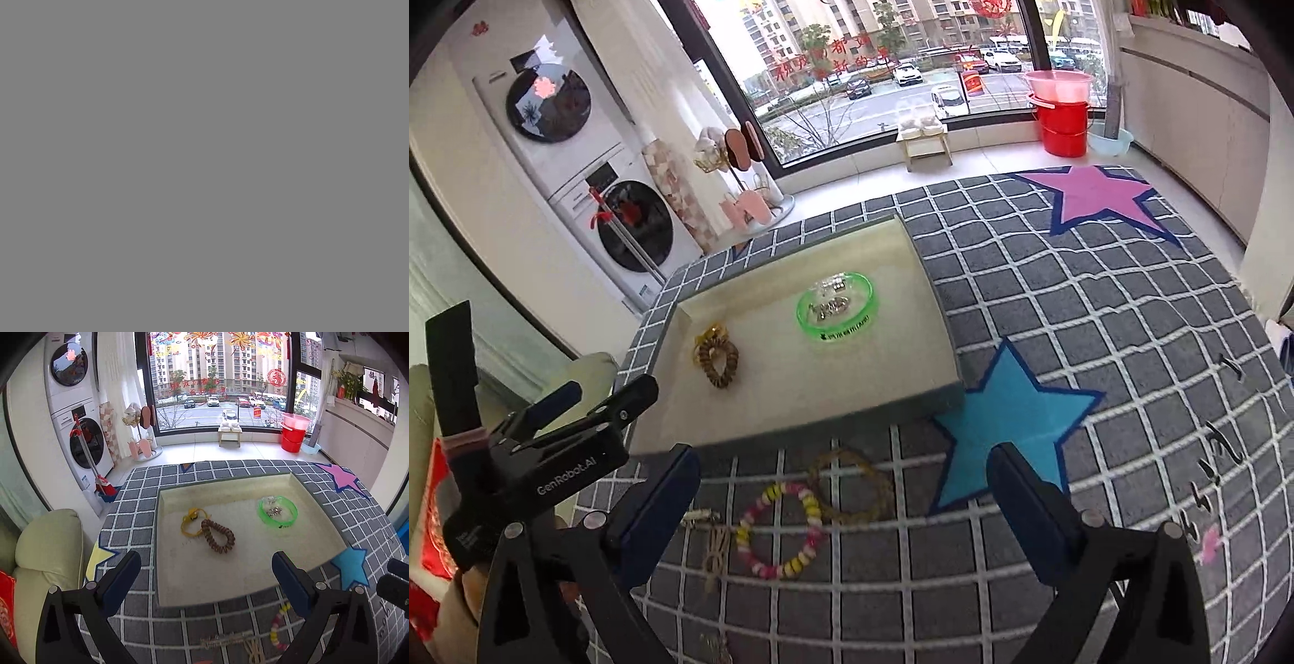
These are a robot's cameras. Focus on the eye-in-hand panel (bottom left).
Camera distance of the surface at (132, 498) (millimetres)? 322 millimetres
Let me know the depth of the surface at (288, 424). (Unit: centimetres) 146.4 centimetres
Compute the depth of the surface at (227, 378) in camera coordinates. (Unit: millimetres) 1388 millimetres
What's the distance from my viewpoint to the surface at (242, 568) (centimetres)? 20.3 centimetres
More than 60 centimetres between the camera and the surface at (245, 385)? yep
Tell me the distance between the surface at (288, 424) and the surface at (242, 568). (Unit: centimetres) 186.8 centimetres
